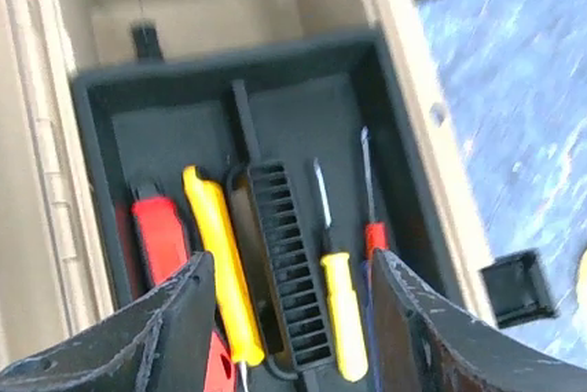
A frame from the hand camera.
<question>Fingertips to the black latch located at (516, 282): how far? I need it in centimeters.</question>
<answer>The Euclidean distance from the gripper fingertips to the black latch located at (516, 282) is 28.1 centimeters.</answer>
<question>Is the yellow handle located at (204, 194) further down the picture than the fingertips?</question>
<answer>No.</answer>
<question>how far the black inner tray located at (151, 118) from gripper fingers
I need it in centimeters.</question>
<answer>The black inner tray lies roughly 24.9 centimeters from the fingertips.</answer>
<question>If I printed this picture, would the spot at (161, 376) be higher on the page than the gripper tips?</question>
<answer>No.</answer>
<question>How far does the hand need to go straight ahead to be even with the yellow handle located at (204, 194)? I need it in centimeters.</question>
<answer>The remaining forward travel before the fingers are even with the yellow handle located at (204, 194) is 13.3 centimeters.</answer>
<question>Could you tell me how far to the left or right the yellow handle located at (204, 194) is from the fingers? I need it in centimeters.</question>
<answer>The left/right displacement of the yellow handle located at (204, 194) relative to the tool tip is 5.6 centimeters to the left.</answer>
